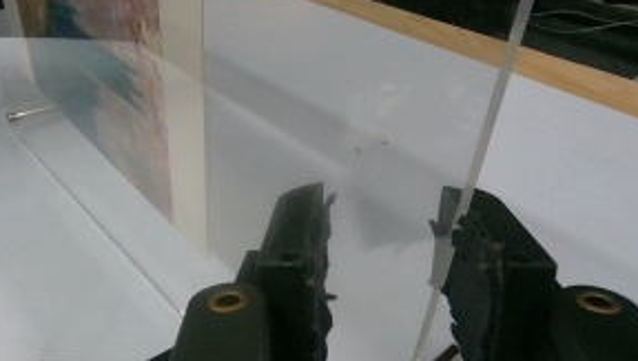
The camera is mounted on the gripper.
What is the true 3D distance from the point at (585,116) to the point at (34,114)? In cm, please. 38.4 centimeters
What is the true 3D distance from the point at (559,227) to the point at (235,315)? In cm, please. 22.4 centimeters
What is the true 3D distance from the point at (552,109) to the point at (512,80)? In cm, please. 4.2 centimeters
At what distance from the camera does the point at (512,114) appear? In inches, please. 12.7 inches
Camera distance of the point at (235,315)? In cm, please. 6.6 centimeters
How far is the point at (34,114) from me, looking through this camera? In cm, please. 35.5 centimeters
